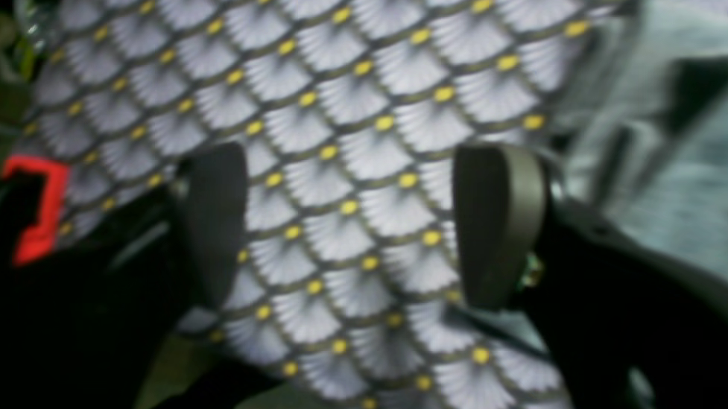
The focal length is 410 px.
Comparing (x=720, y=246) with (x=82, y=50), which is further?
(x=82, y=50)

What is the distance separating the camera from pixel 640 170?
0.134 m

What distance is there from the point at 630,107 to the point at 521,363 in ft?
0.349

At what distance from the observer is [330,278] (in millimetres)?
183

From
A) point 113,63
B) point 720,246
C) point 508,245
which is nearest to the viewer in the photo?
point 508,245

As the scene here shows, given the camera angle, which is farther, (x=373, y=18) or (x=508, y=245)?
(x=373, y=18)

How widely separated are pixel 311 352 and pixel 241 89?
126 mm

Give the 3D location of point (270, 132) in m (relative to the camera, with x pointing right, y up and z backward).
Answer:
(-0.043, 0.034, -0.186)

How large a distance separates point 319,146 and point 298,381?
107mm

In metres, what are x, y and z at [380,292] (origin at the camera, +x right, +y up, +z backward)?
(0.007, -0.039, -0.180)

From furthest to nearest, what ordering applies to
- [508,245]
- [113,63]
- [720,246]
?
[113,63] > [720,246] > [508,245]

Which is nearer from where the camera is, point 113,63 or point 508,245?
point 508,245

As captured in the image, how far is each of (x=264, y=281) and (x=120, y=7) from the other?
0.156 metres

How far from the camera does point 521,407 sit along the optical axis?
169 mm

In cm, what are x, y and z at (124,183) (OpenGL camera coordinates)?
(-12.0, 1.0, -19.9)

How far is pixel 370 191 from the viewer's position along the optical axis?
7.05 inches

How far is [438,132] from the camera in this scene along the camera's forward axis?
0.570 ft

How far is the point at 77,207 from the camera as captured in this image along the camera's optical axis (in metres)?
0.204

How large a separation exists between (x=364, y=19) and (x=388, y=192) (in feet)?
0.255

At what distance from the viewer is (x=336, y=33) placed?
18.0cm

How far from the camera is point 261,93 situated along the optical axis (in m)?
0.187

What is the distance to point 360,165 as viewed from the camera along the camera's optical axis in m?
0.179

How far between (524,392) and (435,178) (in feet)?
0.312
